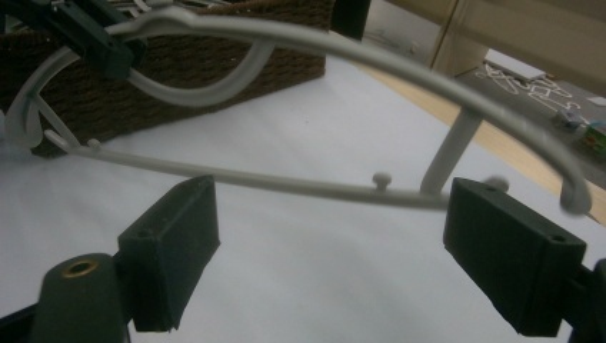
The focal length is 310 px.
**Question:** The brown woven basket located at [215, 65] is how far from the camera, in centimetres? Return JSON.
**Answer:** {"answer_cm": 36.6}

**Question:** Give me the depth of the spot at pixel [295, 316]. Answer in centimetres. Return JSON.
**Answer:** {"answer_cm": 23.3}

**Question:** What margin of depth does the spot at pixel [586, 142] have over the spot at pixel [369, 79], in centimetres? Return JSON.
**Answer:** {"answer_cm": 103.6}

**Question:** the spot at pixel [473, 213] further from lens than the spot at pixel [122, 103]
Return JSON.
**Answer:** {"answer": false}

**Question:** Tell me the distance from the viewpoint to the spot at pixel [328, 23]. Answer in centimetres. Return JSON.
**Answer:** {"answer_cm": 42.7}

